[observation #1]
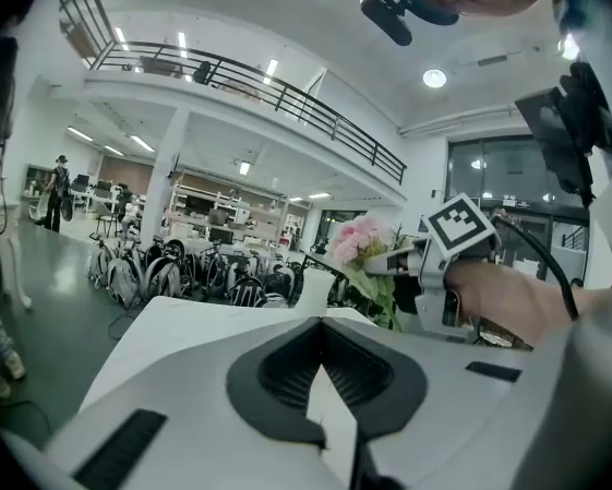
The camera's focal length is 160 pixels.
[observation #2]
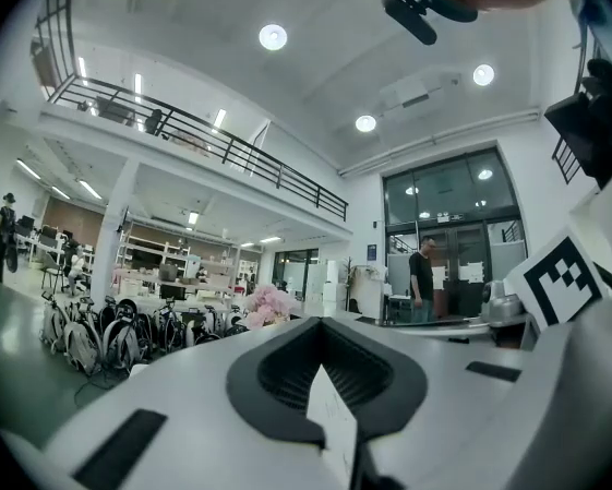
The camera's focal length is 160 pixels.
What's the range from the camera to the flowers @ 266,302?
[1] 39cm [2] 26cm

1

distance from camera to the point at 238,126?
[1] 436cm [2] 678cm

1

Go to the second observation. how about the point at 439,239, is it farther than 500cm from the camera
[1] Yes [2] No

2

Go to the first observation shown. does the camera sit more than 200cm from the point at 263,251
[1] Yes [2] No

1

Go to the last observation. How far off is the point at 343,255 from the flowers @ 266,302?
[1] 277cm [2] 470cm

2

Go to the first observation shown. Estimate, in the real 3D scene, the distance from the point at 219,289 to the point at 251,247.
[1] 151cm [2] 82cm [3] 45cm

1

